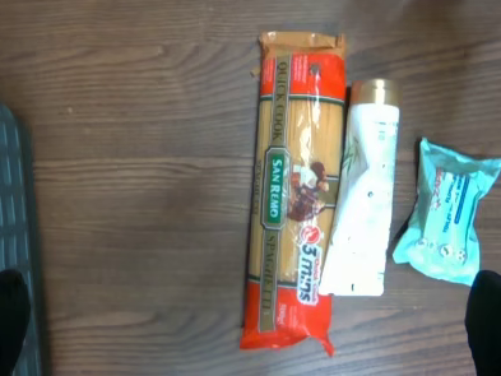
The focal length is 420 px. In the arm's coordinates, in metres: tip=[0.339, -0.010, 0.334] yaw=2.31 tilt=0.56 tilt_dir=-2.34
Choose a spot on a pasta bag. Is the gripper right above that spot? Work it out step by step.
Pasta bag: pixel (297, 165)
Where the gripper would land: (250, 213)
Offset right in the image ≈ 0.045 m
Offset up in the image ≈ 0.050 m
Image right, in the arm's axes = (cos(yaw), sin(yaw)) = (cos(2.31), sin(2.31)) = (-0.674, 0.739)
Image up, in the arm's axes = (-sin(yaw), cos(yaw)) = (-0.739, -0.674)
Move = offset right × image right + offset up × image up = 0.045 × (-0.674, 0.739) + 0.050 × (-0.739, -0.674) = (-0.067, 0.000) m
Goal = tip + move = (0.339, -0.010) + (-0.067, 0.000) = (0.272, -0.010) m
Distance to move = √((-0.067)² + 0.000²) = 0.067 m
Lined up (within 0.02 m)? 0.067 ≥ 0.02, so no
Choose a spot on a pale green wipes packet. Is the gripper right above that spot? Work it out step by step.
Pale green wipes packet: pixel (439, 246)
Where the gripper would land: (250, 213)
Offset right in the image ≈ 0.182 m
Offset up in the image ≈ -0.027 m
Image right, in the arm's axes = (cos(yaw), sin(yaw)) = (cos(2.31), sin(2.31)) = (-0.674, 0.739)
Image up, in the arm's axes = (-sin(yaw), cos(yaw)) = (-0.739, -0.674)
Move = offset right × image right + offset up × image up = 0.182 × (-0.674, 0.739) + (-0.027) × (-0.739, -0.674) = (-0.103, 0.153) m
Goal = tip + move = (0.339, -0.010) + (-0.103, 0.153) = (0.236, 0.143) m
Distance to move = √((-0.103)² + 0.153²) = 0.184 m
Lined up (within 0.02 m)? 0.184 ≥ 0.02, so no
